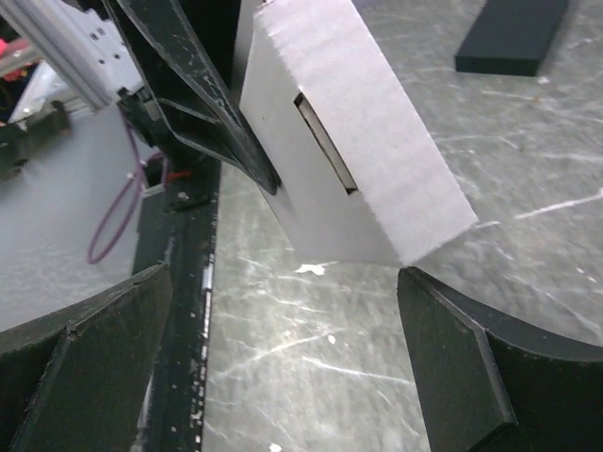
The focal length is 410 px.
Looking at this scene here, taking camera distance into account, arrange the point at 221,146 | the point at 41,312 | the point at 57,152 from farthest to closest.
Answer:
the point at 57,152 > the point at 41,312 > the point at 221,146

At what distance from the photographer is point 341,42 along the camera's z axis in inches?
4.14

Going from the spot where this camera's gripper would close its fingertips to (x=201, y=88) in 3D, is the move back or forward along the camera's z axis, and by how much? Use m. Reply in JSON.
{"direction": "forward", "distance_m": 0.019}

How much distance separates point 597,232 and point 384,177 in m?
0.359

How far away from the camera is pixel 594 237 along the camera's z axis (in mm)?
365

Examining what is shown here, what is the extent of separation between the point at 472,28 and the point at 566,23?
0.118 m

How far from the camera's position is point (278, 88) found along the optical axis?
0.119 meters

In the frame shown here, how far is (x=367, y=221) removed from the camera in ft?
0.366

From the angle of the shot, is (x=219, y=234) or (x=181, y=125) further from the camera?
(x=219, y=234)

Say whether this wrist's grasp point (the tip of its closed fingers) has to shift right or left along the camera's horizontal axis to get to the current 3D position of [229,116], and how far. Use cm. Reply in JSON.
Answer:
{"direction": "left", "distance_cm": 2.4}

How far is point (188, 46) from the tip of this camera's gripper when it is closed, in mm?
102

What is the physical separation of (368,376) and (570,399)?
0.326 metres

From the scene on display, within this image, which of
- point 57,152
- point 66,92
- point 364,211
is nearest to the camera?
point 364,211

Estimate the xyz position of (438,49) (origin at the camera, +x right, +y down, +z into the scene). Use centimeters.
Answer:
(19.9, -25.6, 58.9)

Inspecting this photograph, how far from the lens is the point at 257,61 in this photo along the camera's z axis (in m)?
0.123

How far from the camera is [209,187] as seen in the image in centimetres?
56.9

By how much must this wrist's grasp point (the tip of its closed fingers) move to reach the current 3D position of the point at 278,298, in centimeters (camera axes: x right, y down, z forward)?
(-1.9, 5.9, 29.0)

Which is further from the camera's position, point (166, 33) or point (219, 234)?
point (219, 234)

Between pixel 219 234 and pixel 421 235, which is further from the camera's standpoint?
pixel 219 234

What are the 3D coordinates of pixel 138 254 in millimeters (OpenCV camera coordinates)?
(-218, 38, 545)

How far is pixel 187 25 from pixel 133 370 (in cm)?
13.4

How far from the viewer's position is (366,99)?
0.105 meters

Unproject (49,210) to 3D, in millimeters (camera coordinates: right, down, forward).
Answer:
(-426, -26, 686)

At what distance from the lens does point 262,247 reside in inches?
19.17

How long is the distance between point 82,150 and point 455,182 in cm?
80.9

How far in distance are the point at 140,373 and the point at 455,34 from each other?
639 mm

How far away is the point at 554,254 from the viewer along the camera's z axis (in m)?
0.368
